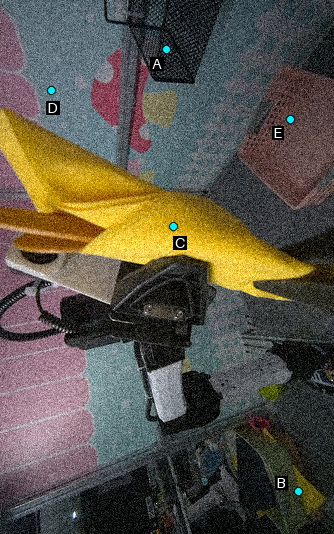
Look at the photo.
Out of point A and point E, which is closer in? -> Point A
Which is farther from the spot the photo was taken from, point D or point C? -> Point D
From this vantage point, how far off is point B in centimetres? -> 58.2 centimetres
